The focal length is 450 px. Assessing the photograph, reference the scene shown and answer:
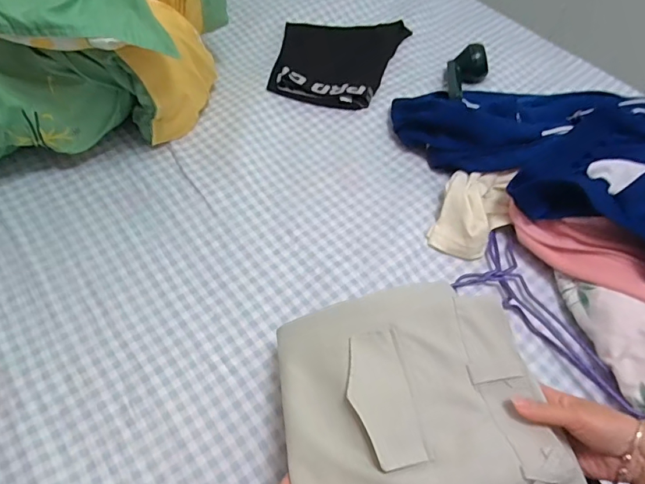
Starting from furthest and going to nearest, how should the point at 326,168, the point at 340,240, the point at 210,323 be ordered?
the point at 326,168 > the point at 340,240 > the point at 210,323

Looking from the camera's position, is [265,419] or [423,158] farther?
[423,158]

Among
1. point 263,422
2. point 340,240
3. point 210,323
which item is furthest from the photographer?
point 340,240

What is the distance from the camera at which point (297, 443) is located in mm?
429

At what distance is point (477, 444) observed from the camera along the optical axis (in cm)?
41.3

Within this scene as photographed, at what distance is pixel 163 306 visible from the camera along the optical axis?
62.3 centimetres

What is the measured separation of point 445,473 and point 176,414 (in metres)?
0.322

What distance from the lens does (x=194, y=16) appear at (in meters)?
0.772

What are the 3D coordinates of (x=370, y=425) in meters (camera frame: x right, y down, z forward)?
(0.044, 0.169, 0.413)

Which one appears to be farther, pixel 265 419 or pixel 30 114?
pixel 30 114

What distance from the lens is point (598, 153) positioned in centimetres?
66.9

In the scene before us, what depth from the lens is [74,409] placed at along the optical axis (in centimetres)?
54.2

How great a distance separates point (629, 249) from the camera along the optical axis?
0.595 m

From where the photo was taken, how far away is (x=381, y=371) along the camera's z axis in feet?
1.479

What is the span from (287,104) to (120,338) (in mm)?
508

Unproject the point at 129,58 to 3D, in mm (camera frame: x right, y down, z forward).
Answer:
(-268, -255, 622)

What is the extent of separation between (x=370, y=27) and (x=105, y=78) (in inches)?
22.62

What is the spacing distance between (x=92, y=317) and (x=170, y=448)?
21.2 cm

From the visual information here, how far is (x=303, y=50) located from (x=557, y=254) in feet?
2.110

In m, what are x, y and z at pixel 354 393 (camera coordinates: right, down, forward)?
(0.031, 0.146, 0.431)

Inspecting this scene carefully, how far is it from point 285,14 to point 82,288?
728 mm

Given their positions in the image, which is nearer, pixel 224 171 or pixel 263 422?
pixel 263 422

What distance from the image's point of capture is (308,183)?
0.764m
